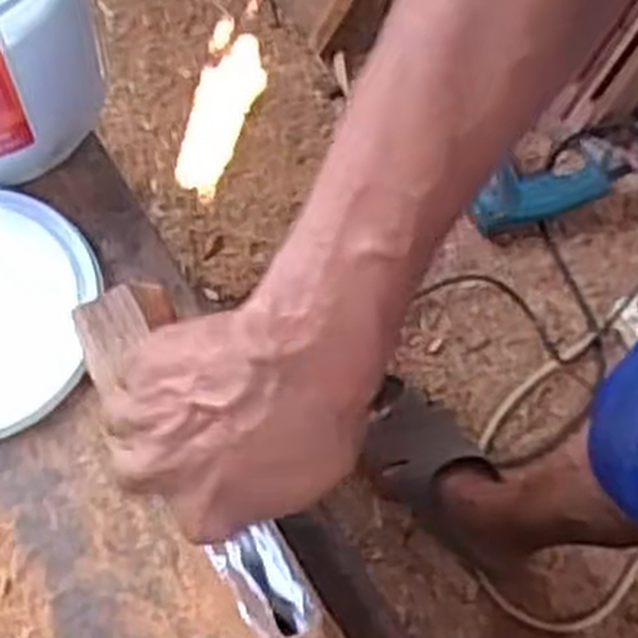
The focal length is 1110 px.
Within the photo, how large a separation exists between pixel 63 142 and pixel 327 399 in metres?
0.39

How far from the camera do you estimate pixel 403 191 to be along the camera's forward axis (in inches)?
16.18

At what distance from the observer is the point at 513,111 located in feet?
1.31

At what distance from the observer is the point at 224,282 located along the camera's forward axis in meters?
1.31

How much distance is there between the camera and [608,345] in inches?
51.94

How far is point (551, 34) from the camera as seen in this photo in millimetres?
385

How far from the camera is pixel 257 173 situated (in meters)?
1.39

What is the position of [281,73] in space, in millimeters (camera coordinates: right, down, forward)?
(-50, -318, 1422)

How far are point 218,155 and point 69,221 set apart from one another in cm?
65.4

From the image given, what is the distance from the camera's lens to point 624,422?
31.88 inches

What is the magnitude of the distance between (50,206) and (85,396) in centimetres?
13.2

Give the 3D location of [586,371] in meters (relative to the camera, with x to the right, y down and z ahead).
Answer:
(0.310, 0.059, 1.325)

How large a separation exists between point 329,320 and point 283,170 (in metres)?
0.99

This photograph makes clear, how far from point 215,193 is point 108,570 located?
2.519 ft

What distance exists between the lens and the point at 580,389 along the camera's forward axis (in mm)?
1322

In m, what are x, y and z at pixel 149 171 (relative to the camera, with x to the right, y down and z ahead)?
(-0.207, -0.180, 1.339)

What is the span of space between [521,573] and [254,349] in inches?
35.77

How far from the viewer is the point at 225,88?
1402 millimetres
